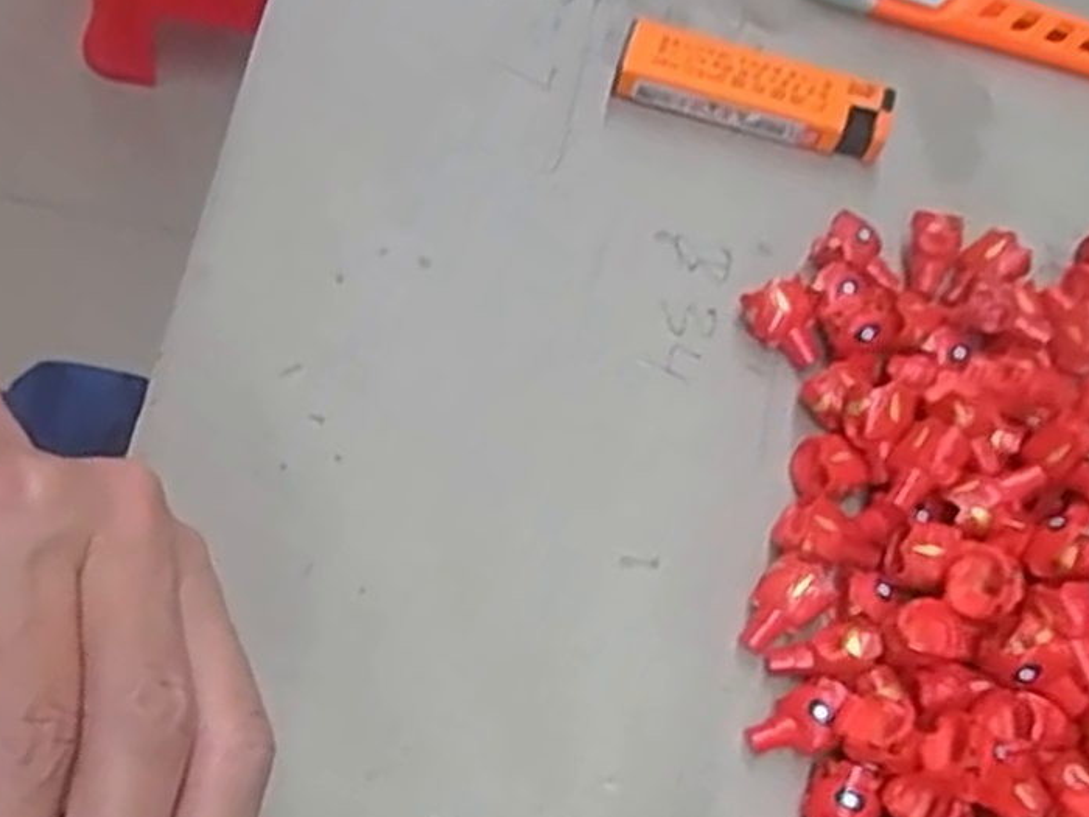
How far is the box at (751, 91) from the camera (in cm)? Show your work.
Endpoints: (620, 54), (890, 129)
True size: about 8.3 cm
Size in pixels = sqrt((890 - 620)^2 + (129 - 54)^2) = 280 px
Focal length: about 1240 px
Depth = focal length * true size / size in pixels = 1240 * 8.3 / 280 = 36.8 cm
